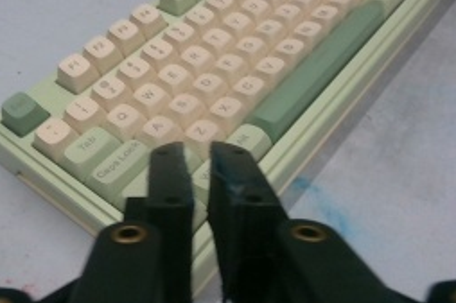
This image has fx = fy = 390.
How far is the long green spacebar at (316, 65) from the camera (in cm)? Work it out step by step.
Physical span ≈ 1.7 cm
Edge pixels: (307, 56), (330, 79)
Span in pixels = √((330 − 307)² + (79 − 56)²) = 33 px
Depth = focal length × physical span / span in pixels = 390 × 1.7 / 33 = 20.1 cm
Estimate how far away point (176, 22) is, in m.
0.225
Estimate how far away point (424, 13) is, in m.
0.240
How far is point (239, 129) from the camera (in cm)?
18.0
